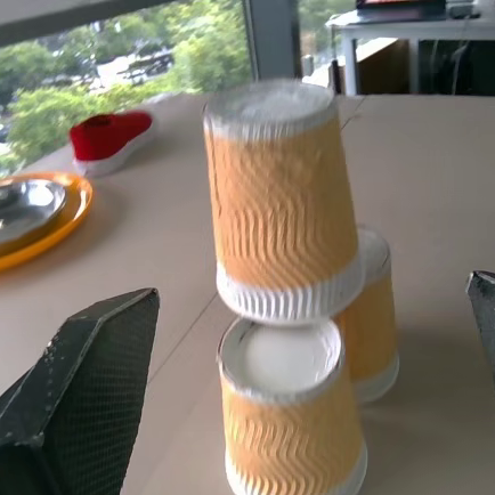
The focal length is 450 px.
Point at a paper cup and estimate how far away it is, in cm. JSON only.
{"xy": [297, 449], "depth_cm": 19.0}
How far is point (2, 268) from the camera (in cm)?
40.8
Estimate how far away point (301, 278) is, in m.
0.172
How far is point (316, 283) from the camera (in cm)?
17.5
